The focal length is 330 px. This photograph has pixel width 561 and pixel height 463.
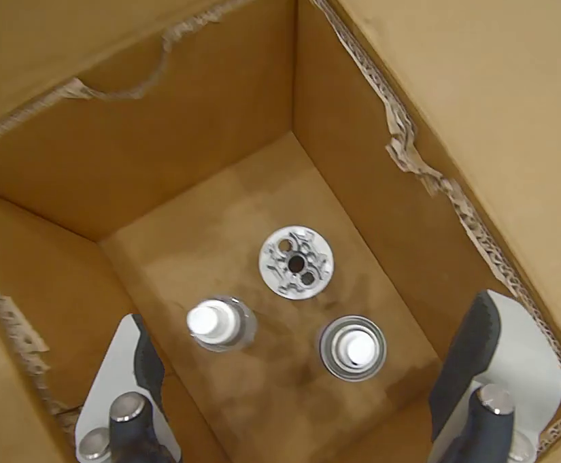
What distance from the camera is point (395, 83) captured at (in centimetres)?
18.9

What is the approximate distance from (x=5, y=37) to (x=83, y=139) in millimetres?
68

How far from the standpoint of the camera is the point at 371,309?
0.999 ft

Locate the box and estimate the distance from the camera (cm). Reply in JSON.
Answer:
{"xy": [368, 147], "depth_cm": 22.7}

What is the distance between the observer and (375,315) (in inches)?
11.93

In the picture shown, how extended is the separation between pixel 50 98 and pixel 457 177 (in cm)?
22.6

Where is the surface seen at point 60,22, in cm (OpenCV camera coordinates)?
(-10.7, -10.1, 17.8)

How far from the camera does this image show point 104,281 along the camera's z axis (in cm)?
28.6

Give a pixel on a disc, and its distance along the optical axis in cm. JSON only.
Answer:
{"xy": [296, 262], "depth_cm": 26.8}

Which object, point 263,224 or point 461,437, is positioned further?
point 263,224

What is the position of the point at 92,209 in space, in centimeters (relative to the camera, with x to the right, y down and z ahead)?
(-15.4, -1.5, 28.5)

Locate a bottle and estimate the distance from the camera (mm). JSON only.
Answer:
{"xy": [219, 322], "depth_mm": 189}

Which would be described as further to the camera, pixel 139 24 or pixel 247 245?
pixel 247 245

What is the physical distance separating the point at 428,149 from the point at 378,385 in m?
0.216

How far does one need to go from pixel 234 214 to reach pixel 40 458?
227 millimetres

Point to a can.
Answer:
[351, 348]

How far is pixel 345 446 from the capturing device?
0.270 m

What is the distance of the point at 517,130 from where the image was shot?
181 mm

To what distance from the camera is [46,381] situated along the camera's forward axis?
0.162m

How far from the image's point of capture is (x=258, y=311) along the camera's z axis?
30.4 cm

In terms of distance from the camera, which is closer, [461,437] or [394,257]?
[461,437]
